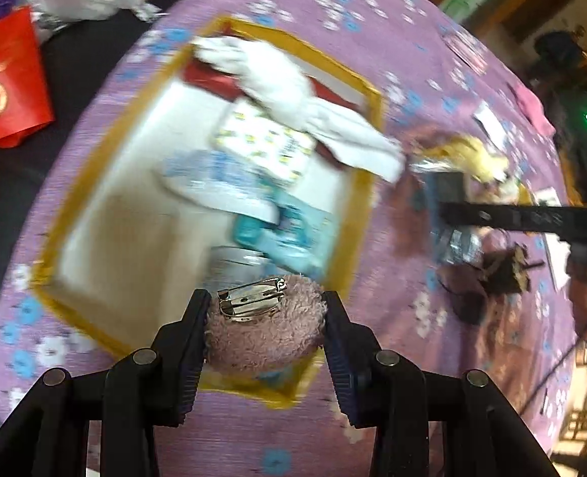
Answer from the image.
Q: Determine whether the point at [331, 253] is positioned at a distance of less than 20 inches from the camera.
A: Yes
Q: Is the yellow-rimmed box @ [66, 217] further away from the camera than the fuzzy pink pom-pom @ [267, 338]?
A: Yes
Q: Depth-wise, which is further back, the point at [425, 127] or the white towel @ [293, 90]?
A: The point at [425, 127]
Q: Distance of the white towel @ [293, 90] relative to the patterned packet @ [262, 142]?
A: 1.9 inches
Q: Need the farther of the point at [460, 253] and the point at [267, 291] from the camera.
A: The point at [460, 253]
